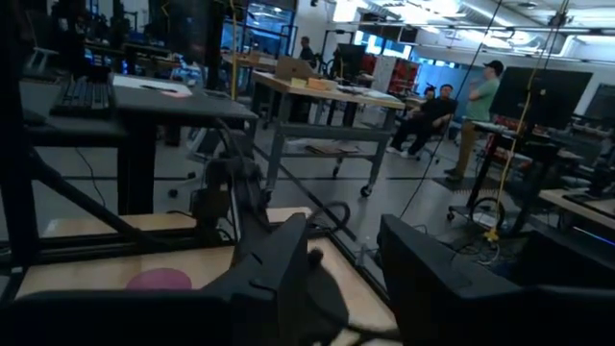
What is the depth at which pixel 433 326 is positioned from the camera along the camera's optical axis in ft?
0.216

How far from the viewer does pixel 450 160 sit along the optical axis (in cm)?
485.7

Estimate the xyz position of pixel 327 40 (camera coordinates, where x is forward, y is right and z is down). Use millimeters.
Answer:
(5420, 298, -2311)

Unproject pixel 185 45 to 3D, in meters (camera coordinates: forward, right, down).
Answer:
(1.385, -0.551, -0.571)

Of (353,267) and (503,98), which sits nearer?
(353,267)

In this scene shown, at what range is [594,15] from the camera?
4756mm

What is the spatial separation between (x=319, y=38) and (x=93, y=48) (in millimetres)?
3481

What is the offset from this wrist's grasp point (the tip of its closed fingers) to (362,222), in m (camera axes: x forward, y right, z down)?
(2.636, 0.450, 0.402)

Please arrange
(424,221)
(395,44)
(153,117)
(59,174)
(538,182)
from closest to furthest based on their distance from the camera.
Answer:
1. (59,174)
2. (153,117)
3. (538,182)
4. (424,221)
5. (395,44)

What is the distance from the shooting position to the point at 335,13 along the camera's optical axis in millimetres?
5410

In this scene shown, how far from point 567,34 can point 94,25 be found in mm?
6707

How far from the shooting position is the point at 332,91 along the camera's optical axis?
2.525m

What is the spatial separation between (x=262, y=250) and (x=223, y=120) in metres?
1.083

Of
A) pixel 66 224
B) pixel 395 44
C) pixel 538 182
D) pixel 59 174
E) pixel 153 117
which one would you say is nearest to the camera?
pixel 59 174

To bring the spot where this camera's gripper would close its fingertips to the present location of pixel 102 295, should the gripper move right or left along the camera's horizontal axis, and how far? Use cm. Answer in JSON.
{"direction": "left", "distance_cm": 3.5}

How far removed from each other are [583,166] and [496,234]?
0.830 metres

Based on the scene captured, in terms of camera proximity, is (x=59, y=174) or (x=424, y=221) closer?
(x=59, y=174)

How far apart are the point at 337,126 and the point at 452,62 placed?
3.405m

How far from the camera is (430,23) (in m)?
5.261

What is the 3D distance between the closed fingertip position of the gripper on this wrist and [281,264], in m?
0.042

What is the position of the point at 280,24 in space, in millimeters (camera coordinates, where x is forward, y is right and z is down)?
(5367, -513, -2572)

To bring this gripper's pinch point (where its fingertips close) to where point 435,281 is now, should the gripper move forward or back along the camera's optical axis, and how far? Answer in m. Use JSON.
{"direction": "back", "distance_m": 0.045}

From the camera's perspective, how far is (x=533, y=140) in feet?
8.487

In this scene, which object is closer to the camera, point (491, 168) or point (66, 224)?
point (66, 224)

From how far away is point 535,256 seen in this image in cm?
185.7

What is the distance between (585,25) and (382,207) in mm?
4795

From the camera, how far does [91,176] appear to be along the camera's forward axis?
247.8 cm
